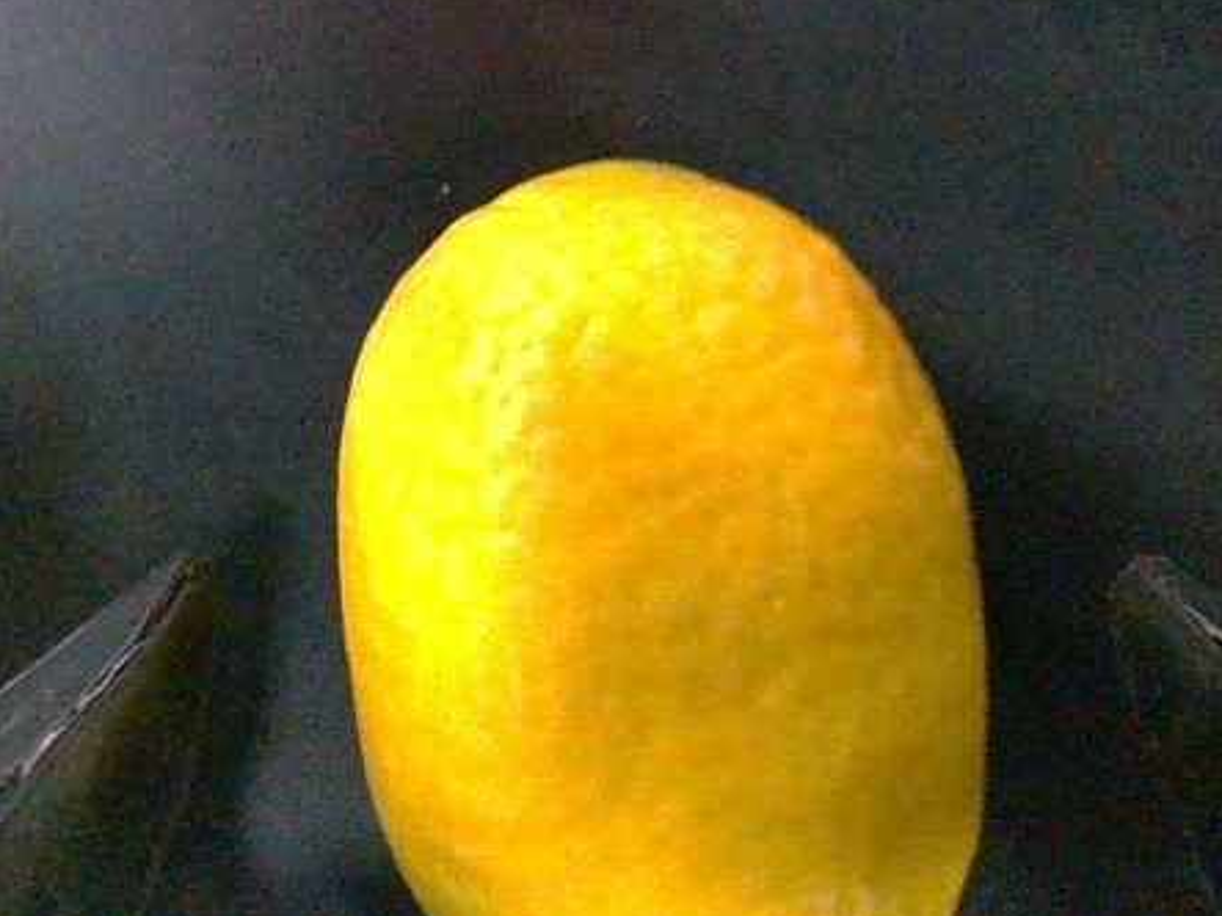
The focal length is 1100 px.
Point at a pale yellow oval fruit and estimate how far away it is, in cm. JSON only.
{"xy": [660, 564], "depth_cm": 7.7}
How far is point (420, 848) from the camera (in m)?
0.08
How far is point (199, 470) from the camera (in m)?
0.12
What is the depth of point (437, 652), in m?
0.08
